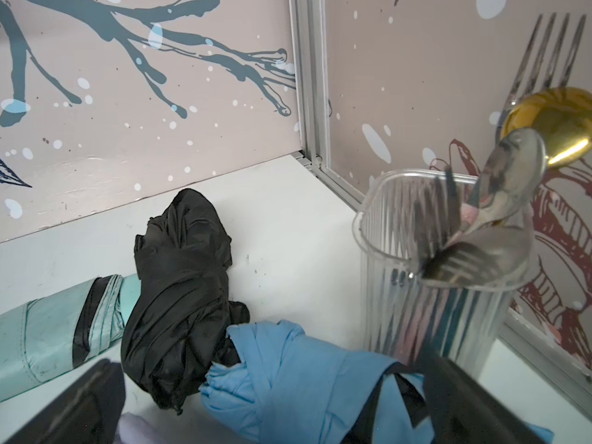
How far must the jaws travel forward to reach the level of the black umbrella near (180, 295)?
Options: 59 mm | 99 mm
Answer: 99 mm
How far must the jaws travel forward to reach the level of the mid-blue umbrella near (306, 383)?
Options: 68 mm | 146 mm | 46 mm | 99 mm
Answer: 46 mm
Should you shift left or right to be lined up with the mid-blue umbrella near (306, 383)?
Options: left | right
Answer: right
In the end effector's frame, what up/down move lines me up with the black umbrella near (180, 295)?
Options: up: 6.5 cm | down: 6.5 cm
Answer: down: 6.5 cm
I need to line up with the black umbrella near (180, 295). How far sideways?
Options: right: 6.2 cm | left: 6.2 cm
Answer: left: 6.2 cm
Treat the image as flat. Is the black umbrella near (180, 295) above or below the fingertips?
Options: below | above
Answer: above
